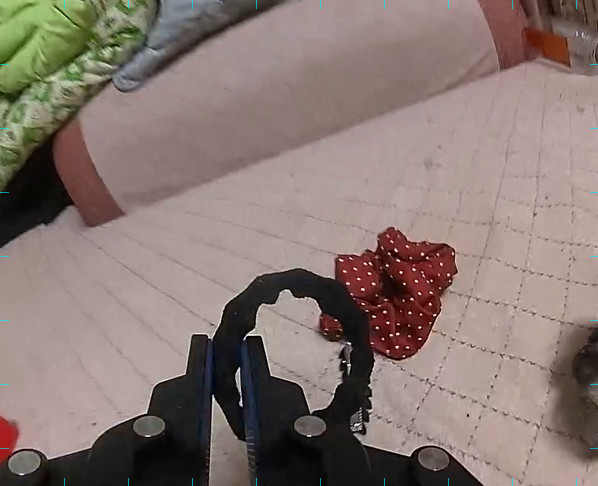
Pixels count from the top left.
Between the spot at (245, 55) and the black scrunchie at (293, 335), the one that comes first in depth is the black scrunchie at (293, 335).
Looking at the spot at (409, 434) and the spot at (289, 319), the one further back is the spot at (289, 319).
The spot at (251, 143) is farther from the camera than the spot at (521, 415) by 36.2 cm.
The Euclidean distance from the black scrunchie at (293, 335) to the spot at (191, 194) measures 31.0 cm.
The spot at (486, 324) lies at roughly 22.8 cm from the camera.
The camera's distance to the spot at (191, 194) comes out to 52.0 cm.
